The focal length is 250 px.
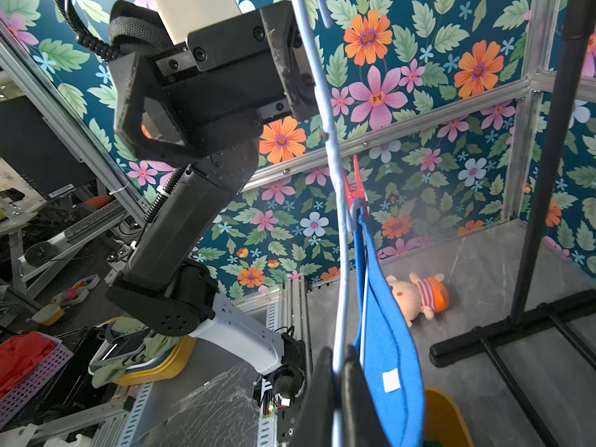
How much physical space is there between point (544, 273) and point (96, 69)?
43.08 inches

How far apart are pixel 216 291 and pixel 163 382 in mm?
516

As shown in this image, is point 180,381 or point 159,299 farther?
point 180,381

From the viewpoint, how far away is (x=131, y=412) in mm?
757

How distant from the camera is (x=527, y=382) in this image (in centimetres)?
43.8

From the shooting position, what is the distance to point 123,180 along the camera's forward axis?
26.18 inches

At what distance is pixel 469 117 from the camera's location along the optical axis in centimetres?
58.9

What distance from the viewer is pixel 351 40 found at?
19.87 inches

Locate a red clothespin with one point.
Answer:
(359, 190)

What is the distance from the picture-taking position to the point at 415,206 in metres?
0.741

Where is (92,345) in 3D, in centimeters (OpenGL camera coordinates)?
(-99.3, -55.4, -139.3)

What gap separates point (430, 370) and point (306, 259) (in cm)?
45.6

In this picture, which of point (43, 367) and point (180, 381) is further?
point (43, 367)

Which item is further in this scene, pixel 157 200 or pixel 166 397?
pixel 166 397

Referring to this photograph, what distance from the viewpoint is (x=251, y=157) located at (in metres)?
0.285

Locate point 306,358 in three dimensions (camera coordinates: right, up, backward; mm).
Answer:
(28, -332, -673)

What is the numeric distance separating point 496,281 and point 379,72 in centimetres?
57.3

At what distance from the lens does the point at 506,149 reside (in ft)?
2.087
